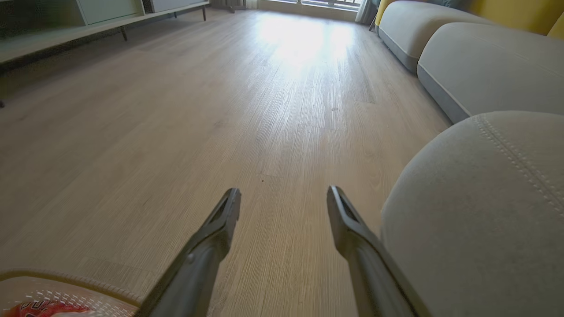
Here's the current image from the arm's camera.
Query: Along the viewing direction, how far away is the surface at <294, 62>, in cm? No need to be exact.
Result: Looks like 141cm.
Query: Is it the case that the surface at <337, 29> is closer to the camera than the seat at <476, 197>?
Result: no
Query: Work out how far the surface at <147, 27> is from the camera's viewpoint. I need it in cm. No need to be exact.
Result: 187cm.
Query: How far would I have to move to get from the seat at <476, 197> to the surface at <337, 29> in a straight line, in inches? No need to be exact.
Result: That's roughly 104in.
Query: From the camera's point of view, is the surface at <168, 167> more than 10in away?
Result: yes
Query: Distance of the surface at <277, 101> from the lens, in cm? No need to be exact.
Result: 97cm, roughly.
